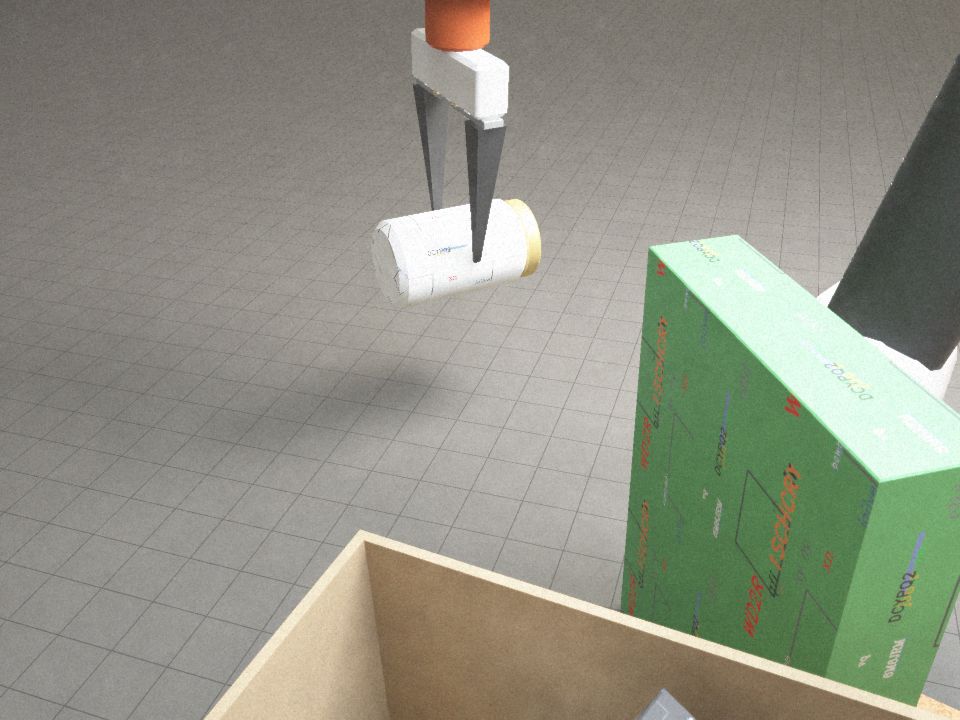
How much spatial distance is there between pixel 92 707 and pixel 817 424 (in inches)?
20.00

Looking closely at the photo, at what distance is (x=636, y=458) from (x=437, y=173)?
33.3cm

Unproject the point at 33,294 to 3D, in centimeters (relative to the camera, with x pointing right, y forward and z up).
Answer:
(-58.1, 111.0, 8.5)

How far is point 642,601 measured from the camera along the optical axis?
23.00 inches

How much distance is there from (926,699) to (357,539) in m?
0.373

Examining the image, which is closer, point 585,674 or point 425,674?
point 585,674

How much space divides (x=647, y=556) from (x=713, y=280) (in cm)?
20.8

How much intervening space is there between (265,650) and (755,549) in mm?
229

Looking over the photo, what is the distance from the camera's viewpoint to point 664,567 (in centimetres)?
53.3

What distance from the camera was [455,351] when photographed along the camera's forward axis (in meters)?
0.954

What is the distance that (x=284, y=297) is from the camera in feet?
3.540

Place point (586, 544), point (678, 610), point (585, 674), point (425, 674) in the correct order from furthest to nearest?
point (586, 544), point (678, 610), point (425, 674), point (585, 674)

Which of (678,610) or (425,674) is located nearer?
(425,674)

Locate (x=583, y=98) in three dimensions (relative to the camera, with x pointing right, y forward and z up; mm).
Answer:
(219, 1809, 555)

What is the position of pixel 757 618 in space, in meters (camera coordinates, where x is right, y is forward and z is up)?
(0.136, 0.417, -0.126)

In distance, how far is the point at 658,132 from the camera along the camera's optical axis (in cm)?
159.6

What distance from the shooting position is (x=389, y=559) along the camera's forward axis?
39.2 centimetres

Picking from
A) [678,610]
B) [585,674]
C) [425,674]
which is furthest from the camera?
[678,610]

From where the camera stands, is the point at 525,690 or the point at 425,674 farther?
the point at 425,674

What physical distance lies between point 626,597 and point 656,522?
0.358 feet

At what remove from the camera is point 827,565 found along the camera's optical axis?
13.70 inches

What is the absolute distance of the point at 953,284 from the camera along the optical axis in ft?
1.648

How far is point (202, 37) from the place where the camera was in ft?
8.179
